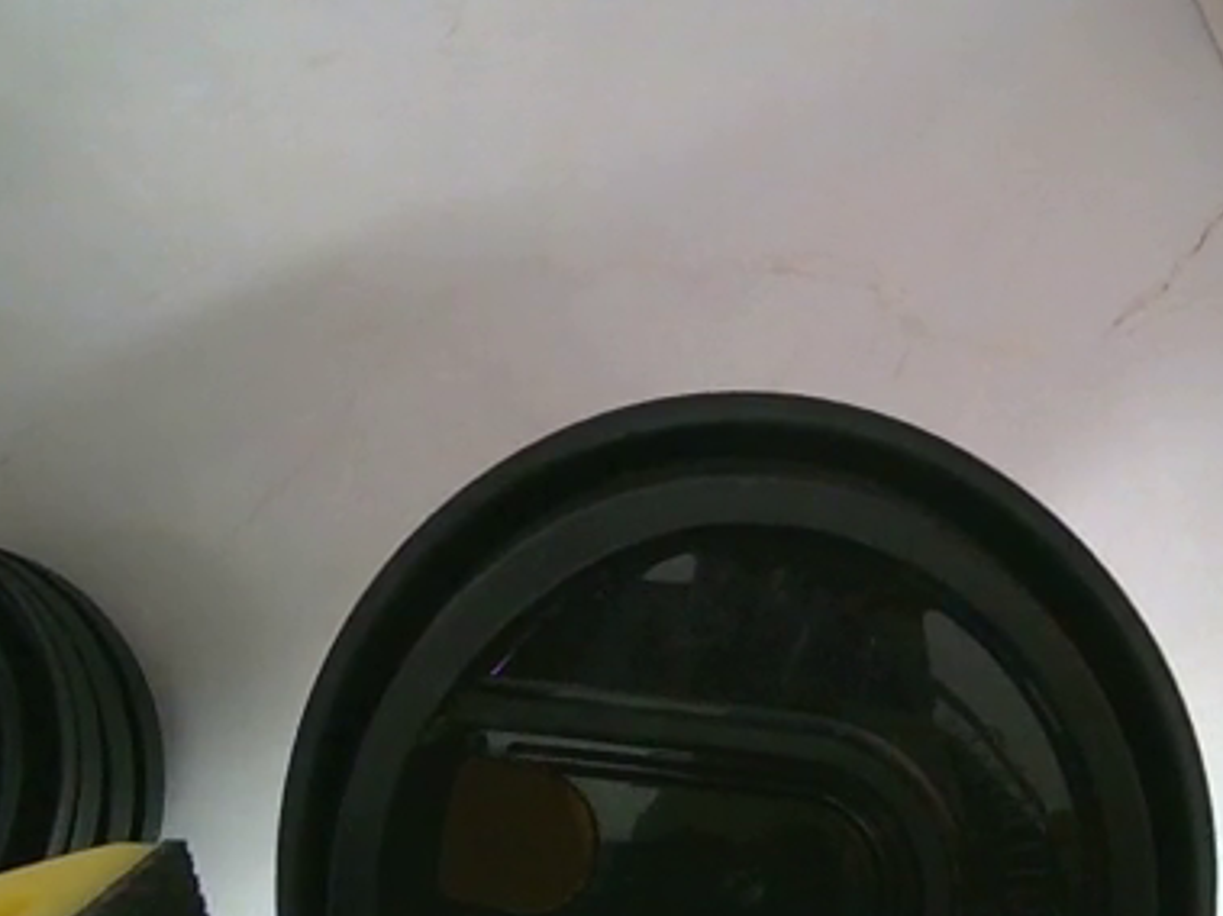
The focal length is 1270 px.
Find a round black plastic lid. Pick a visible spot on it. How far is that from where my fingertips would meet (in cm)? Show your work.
Where the fingertips would meet: pixel (758, 905), depth ≈ 9.4 cm
Round black plastic lid: pixel (747, 853), depth ≈ 11.3 cm
Ahead = object depth − fingertip depth = 11.3 − 9.4 = 1.9 cm
Right of the fingertips ≈ -0.1 cm
Down from the fingertips ≈ 0.2 cm
Straight-line distance = √(ahead² + right² + down²) = √(1.9² + (-0.1)² + 0.2²) = 1.9 cm
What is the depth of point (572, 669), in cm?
11.7
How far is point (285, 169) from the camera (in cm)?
24.1
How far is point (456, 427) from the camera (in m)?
0.235
